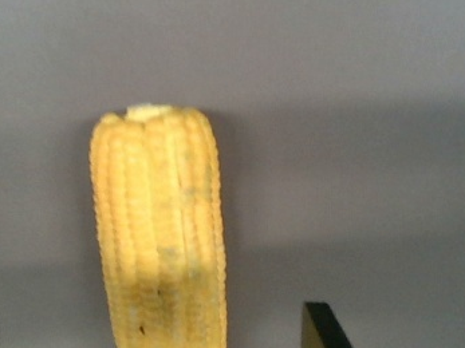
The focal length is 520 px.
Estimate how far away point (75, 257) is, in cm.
24.2
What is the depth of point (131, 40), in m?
0.224
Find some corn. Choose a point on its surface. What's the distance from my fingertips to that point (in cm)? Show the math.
Where the fingertips would meet: at (154, 313), depth ≈ 16.4 cm
Corn: at (153, 155), depth ≈ 18.9 cm
Forward = object depth - fingertip depth = 18.9 - 16.4 = 2.5 cm
Right of the fingertips ≈ -0.2 cm
Down from the fingertips ≈ -4.9 cm
Distance = sqrt(forward^2 + right^2 + down^2) = sqrt(2.5^2 + (-0.2)^2 + (-4.9)^2) = 5.5 cm
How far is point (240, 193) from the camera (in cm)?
23.4
